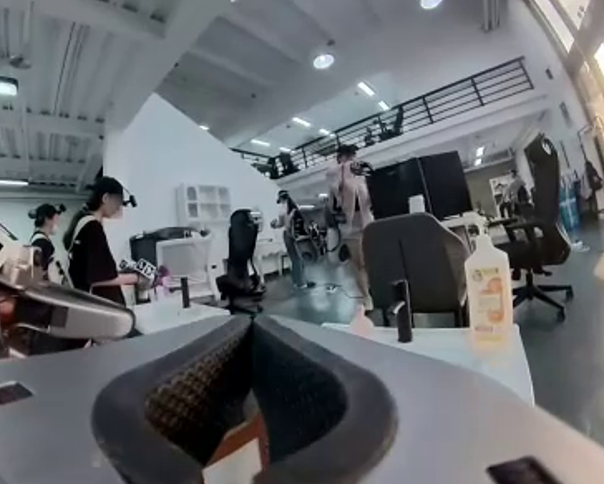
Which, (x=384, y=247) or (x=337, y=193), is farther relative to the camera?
(x=337, y=193)

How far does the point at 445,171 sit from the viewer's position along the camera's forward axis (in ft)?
5.720

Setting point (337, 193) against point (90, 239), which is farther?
point (337, 193)

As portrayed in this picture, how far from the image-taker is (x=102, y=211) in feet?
3.669

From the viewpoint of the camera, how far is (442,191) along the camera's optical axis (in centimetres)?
175.4

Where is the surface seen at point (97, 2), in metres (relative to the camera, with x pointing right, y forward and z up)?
(-1.289, 0.814, 1.547)

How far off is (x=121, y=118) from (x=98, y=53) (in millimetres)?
913

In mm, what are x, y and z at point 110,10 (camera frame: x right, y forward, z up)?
(-1235, 912, 1534)

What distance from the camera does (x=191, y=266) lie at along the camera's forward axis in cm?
190.2

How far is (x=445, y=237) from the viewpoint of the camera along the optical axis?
953mm

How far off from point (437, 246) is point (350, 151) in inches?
64.62

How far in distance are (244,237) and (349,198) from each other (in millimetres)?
1070

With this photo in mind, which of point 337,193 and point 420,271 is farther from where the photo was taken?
point 337,193

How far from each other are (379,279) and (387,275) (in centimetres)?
4.9

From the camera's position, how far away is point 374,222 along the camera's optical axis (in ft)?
3.615

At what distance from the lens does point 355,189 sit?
2.286 meters

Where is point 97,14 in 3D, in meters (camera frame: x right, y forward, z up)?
(-1.288, 0.854, 1.464)

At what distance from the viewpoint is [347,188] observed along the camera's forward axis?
7.587 feet

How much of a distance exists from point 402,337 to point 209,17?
1.969m

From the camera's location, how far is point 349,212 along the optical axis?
7.709 ft

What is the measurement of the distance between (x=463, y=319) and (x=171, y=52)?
2487 mm
